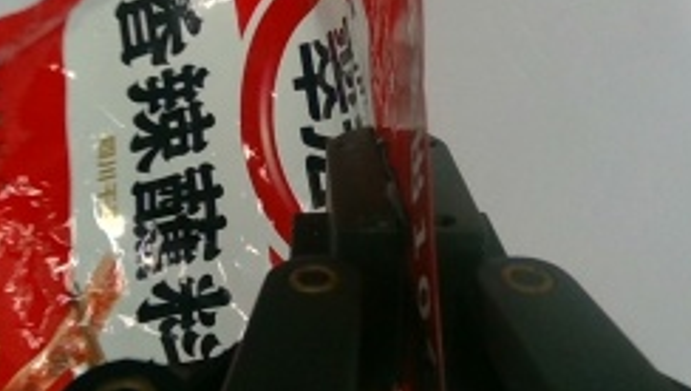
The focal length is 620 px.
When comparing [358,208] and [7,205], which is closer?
[358,208]

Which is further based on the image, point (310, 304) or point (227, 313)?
point (227, 313)

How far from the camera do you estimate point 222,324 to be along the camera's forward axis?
0.620 feet

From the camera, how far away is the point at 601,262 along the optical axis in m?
0.184

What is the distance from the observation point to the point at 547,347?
0.063m

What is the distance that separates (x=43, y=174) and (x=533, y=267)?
0.179m

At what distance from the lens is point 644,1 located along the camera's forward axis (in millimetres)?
195

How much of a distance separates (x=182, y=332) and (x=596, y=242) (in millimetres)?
127

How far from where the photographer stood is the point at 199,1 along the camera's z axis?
206 millimetres

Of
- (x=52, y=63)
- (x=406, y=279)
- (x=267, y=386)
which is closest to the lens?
(x=267, y=386)

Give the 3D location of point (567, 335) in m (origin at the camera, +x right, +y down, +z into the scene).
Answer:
(0.023, 0.014, 0.065)

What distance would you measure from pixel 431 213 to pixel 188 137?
0.135 meters

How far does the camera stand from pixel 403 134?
0.090 m

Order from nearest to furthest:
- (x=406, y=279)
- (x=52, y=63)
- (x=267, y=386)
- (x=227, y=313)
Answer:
(x=267, y=386)
(x=406, y=279)
(x=227, y=313)
(x=52, y=63)

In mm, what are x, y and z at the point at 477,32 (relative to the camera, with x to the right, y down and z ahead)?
(43, -54, 200)

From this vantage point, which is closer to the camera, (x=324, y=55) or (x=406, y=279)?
(x=406, y=279)

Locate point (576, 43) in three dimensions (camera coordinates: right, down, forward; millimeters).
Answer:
(74, -49, 196)

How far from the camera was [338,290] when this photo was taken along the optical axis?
0.074m

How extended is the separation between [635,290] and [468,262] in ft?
0.400

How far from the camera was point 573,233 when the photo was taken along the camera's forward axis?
0.187 meters

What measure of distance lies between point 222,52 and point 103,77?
0.043 metres

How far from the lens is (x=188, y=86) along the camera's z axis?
20.1cm

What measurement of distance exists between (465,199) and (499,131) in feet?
0.355
